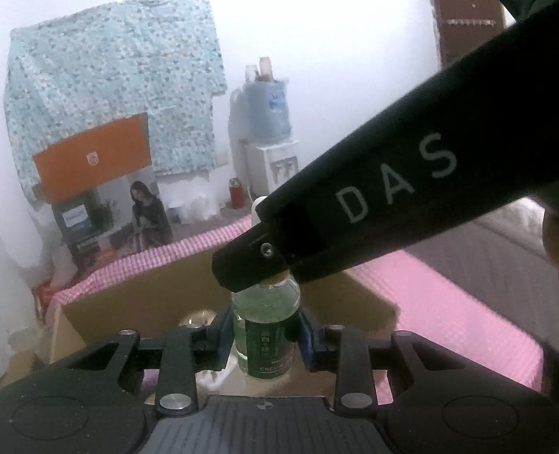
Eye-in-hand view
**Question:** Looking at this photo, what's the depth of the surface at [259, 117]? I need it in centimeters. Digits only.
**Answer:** 165

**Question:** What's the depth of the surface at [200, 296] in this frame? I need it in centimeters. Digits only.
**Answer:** 38

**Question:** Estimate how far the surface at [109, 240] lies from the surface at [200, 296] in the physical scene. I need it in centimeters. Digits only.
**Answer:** 87

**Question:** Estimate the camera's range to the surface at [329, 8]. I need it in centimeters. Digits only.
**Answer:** 170

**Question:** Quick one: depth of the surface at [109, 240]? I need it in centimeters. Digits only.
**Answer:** 105

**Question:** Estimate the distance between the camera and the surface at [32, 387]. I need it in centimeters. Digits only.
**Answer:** 5

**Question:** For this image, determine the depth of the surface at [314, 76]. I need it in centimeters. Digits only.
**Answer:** 184

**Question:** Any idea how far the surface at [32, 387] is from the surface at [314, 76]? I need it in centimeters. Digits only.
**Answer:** 209

